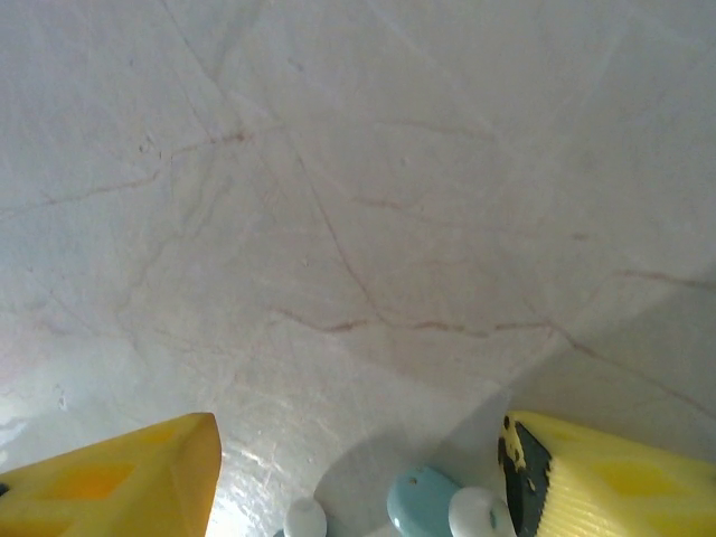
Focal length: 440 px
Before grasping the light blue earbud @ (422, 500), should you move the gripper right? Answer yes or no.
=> yes
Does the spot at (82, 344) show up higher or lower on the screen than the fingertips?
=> higher
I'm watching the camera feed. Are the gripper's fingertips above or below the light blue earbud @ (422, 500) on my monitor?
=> above
